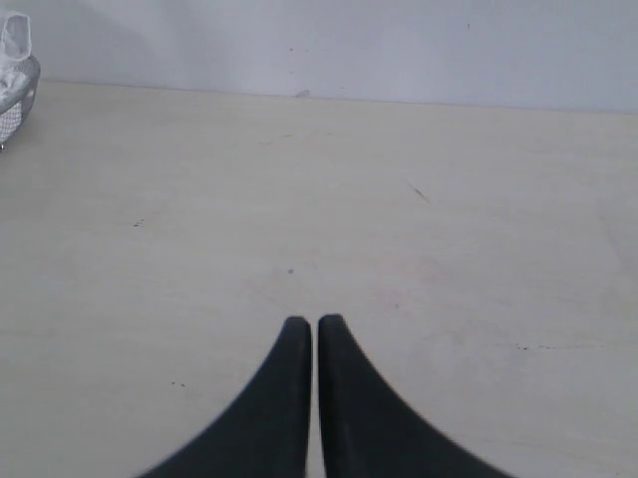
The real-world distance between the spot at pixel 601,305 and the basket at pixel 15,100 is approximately 59.5 cm.
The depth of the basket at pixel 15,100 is 54.0 cm.
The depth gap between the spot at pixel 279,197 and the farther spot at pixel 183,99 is 22.8 cm.
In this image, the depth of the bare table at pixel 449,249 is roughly 41.1 cm.
